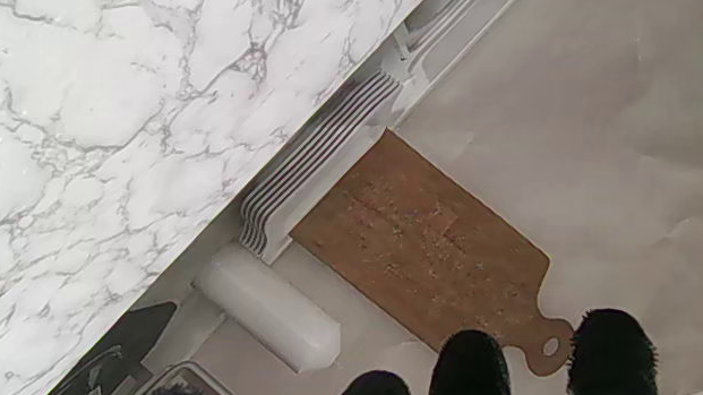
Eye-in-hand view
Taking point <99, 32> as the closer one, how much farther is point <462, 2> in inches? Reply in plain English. 18.9 inches, approximately.
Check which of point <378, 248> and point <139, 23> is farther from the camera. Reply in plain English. Point <378, 248> is deeper.
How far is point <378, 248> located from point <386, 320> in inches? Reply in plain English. I'd say 3.0 inches.
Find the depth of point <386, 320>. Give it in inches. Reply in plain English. It's roughly 25.7 inches from the lens.
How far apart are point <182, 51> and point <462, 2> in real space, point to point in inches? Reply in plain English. 19.6 inches
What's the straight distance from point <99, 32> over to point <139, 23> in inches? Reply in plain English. approx 1.0 inches
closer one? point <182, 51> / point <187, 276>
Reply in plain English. The closer one is point <182, 51>.
